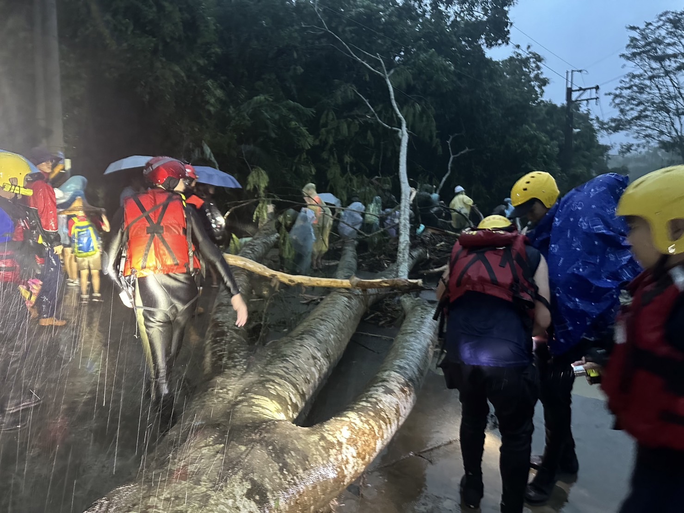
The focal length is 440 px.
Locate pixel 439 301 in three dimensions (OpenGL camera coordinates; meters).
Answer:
(0.46, -0.21, -2.03)

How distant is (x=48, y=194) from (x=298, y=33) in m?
3.52

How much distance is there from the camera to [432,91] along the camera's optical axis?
28.0ft

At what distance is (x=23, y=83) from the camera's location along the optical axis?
2.68 m

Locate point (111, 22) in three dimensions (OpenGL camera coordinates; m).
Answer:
(-1.70, 1.72, -3.20)

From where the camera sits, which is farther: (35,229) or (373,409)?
(35,229)

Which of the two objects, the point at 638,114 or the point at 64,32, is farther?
the point at 638,114

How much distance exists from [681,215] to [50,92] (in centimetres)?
326

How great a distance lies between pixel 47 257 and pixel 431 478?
9.18ft

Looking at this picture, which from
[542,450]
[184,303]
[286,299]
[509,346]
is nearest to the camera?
[509,346]

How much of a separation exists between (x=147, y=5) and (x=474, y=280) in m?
3.42

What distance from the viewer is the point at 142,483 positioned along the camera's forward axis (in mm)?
1357

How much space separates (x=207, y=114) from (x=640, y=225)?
3316 mm

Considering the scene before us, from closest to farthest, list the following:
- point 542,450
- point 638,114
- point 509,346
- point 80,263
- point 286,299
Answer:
point 509,346 < point 542,450 < point 80,263 < point 286,299 < point 638,114

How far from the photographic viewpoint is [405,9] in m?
8.28

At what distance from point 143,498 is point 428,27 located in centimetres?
983

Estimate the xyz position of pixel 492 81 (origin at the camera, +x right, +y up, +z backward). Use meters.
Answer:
(3.72, 4.32, -10.76)

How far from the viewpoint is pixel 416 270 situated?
602 centimetres

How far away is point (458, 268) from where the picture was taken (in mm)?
1823

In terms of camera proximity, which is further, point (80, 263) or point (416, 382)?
point (80, 263)

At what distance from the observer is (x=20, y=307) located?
2.78 metres

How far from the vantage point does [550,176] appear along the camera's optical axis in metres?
2.29

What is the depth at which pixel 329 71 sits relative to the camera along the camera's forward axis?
6.10 meters
